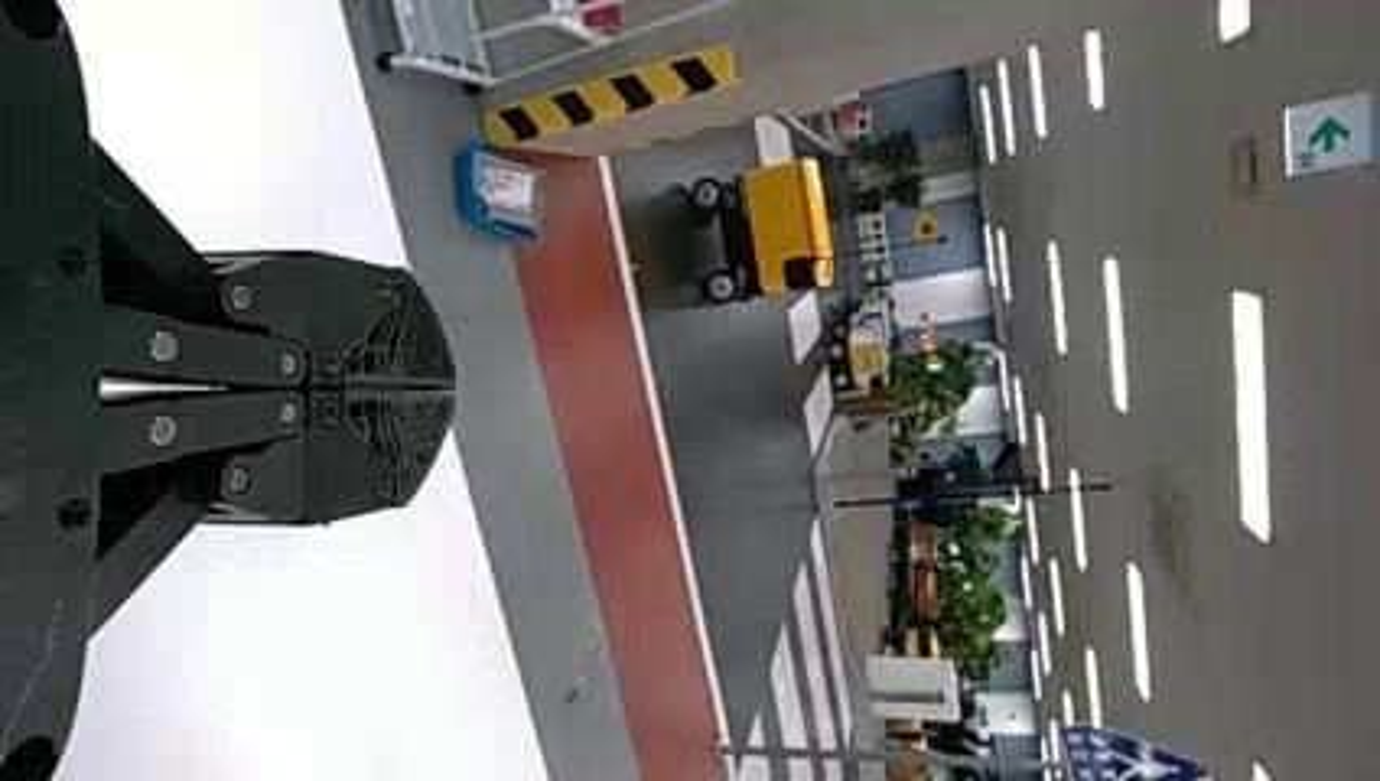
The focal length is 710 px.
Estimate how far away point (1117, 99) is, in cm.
495.9
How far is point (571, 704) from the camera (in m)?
2.227
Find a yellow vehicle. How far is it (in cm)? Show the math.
Location: (769, 206)
Endpoints: (752, 171), (773, 292)
Size in the image = sqrt((773 - 752)^2 + (292 - 171)^2) = 123 px
Actual size ≈ 69.4 cm
Distance from the camera = focal length * actual size / size in the image = 710 * 69.4 / 123 = 400.6 cm
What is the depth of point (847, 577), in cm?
758.9
